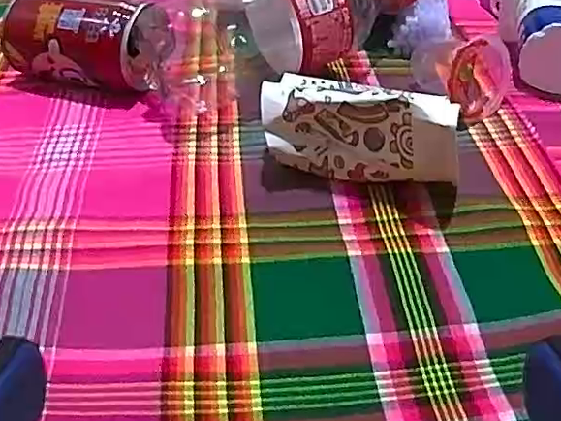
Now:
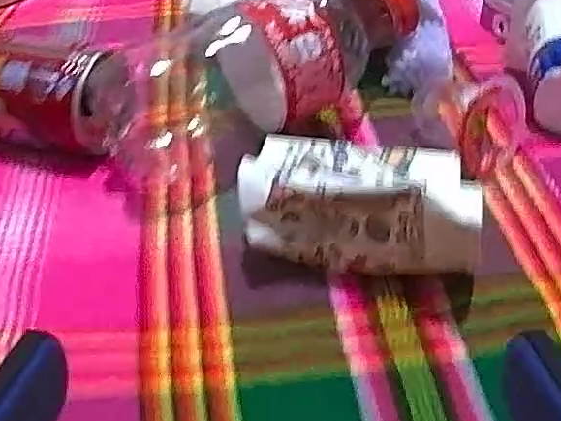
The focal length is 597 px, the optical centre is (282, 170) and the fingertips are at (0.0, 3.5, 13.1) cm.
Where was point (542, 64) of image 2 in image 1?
[526, 29]
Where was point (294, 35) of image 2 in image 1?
out of view
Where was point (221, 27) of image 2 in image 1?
out of view
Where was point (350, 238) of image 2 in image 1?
[351, 149]
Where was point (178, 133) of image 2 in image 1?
[209, 77]
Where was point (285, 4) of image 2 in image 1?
out of view
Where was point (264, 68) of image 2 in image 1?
[285, 21]
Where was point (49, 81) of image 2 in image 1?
[102, 24]
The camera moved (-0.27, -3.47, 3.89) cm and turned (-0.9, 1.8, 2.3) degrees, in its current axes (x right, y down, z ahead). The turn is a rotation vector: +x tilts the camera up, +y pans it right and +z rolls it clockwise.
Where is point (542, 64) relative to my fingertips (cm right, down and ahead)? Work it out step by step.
Same point in image 1: (526, 29)
Lens distortion: too large to triangulate
Depth ~ 25.0 cm
Right of the camera ~ 11.8 cm
Down from the camera ~ -4.8 cm
Offset = (right, down, depth) - fingertips = (11.8, -4.8, 25.0) - (0.0, 3.5, 13.1) = (11.8, -8.3, 11.9) cm
Would the fingertips close on that exact spot? no
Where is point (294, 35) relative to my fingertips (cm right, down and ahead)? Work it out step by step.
Same point in image 1: out of view, so can't triangulate
Depth ~ 22.9 cm
Right of the camera = (x - centre x) * depth / focal length = (294 - 282) * 22.9 / 597 = 0.5 cm
Down from the camera = (y - centre y) * depth / focal length = (35 - 170) * 22.9 / 597 = -5.2 cm
Offset = (right, down, depth) - fingertips = (0.5, -5.2, 22.9) - (0.0, 3.5, 13.1) = (0.5, -8.7, 9.8) cm
Would the fingertips close on that exact spot? no
